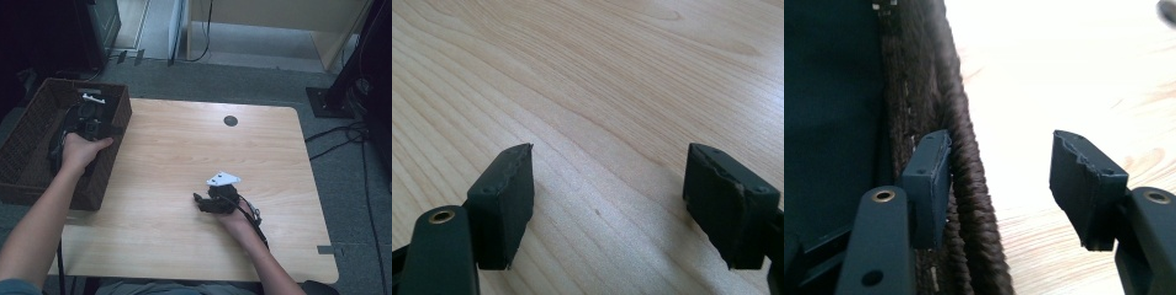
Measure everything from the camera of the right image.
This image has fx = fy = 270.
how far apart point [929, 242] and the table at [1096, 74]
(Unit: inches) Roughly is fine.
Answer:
I'd say 11 inches.
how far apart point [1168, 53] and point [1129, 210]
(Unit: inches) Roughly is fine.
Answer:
I'd say 13 inches.
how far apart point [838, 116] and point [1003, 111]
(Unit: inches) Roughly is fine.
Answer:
I'd say 5 inches.
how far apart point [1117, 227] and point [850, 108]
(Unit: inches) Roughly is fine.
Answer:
I'd say 8 inches.
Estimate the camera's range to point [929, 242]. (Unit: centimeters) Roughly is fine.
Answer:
Maybe 8 centimeters.
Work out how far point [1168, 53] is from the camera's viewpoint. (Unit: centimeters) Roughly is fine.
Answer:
I'd say 32 centimeters.
